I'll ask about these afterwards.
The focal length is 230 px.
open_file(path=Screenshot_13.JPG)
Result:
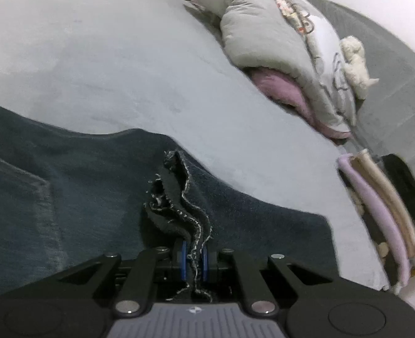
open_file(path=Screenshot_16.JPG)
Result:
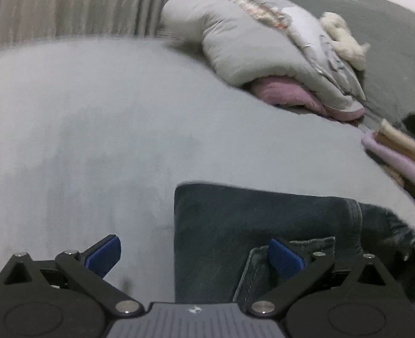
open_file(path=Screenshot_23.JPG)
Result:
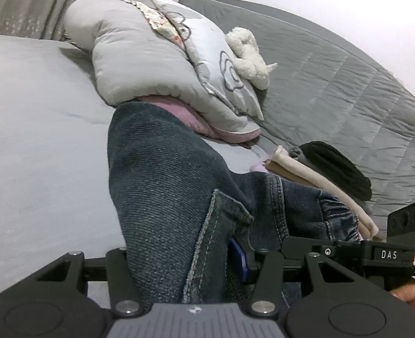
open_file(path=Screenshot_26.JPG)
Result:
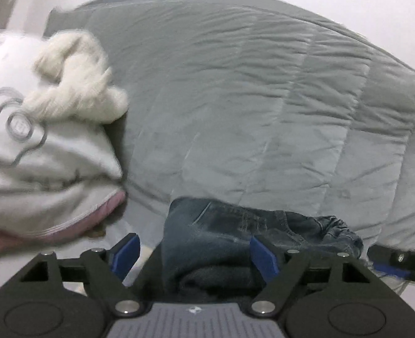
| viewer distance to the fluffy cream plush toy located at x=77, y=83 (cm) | 39.7 |
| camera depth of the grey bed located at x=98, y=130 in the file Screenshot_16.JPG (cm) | 32.4 |
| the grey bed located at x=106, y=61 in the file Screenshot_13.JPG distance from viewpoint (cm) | 30.7 |
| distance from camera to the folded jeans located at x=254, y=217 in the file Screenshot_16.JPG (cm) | 17.3 |
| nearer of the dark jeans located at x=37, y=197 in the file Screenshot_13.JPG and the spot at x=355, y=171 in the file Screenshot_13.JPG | dark jeans located at x=37, y=197 in the file Screenshot_13.JPG |
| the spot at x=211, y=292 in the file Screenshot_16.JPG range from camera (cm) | 13.3 |
